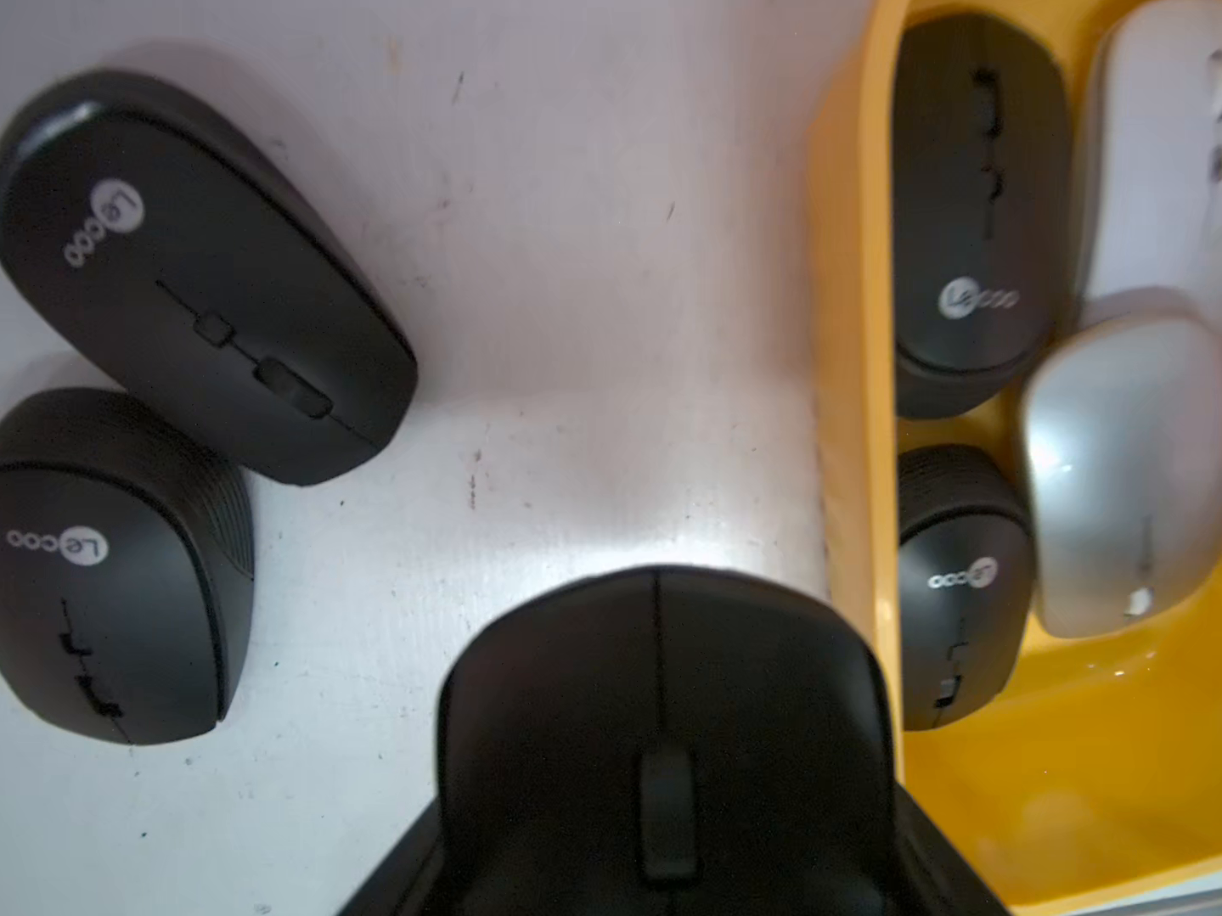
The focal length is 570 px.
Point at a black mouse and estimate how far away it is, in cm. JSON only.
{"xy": [167, 250], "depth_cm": 12.4}
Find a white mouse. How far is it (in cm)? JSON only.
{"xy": [1180, 148], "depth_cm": 15.0}
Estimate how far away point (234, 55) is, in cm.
14.0
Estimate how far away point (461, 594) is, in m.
0.184
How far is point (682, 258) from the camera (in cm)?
16.6
